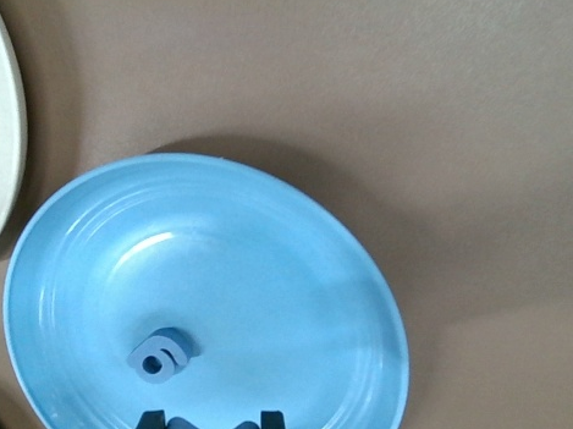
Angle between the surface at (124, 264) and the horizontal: 3 deg
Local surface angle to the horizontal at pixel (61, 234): 39 deg
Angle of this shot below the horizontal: 73 deg
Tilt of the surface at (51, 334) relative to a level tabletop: 31 deg
